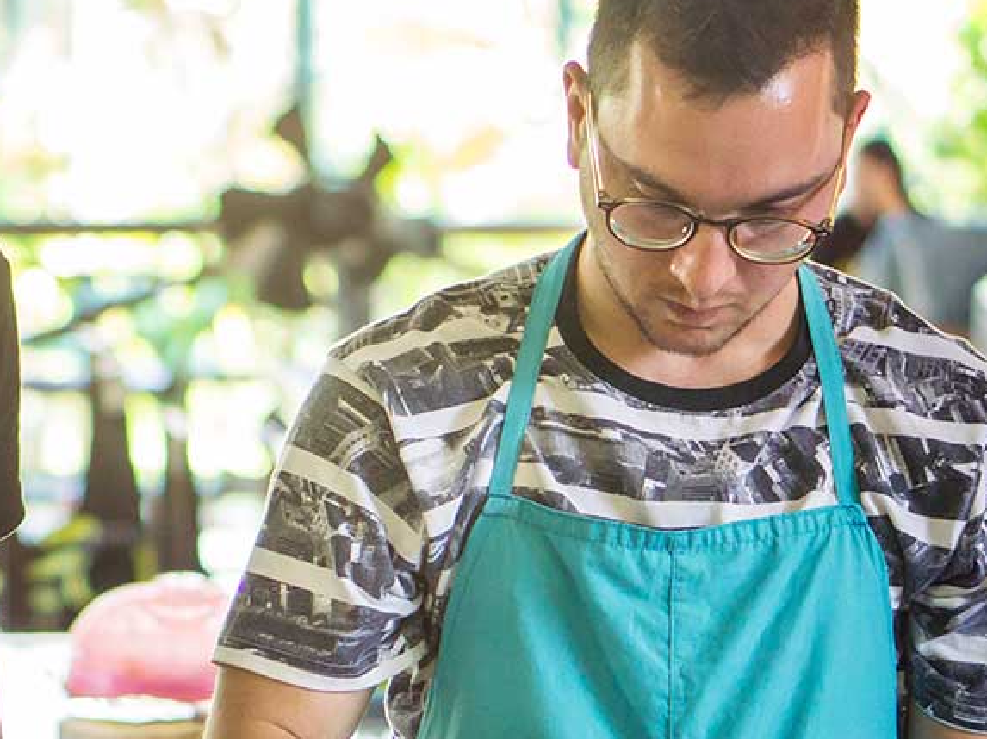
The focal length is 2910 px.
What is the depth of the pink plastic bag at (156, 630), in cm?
312.7
